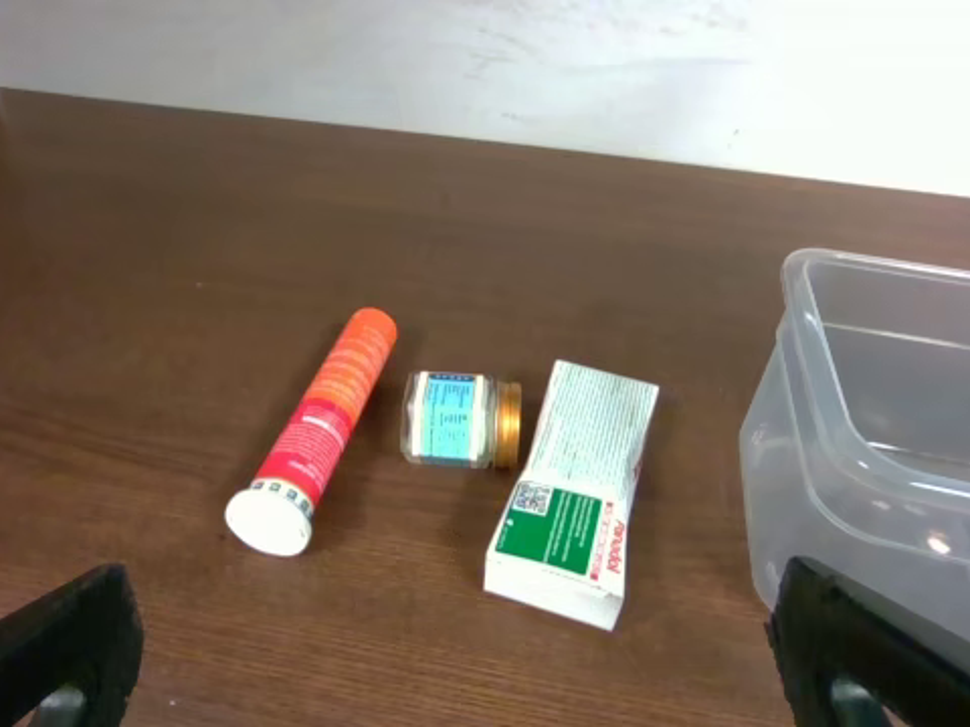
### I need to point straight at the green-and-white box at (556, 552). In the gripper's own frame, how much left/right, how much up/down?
right: 3.5 cm; down: 9.6 cm

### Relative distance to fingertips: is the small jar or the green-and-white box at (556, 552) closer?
the green-and-white box

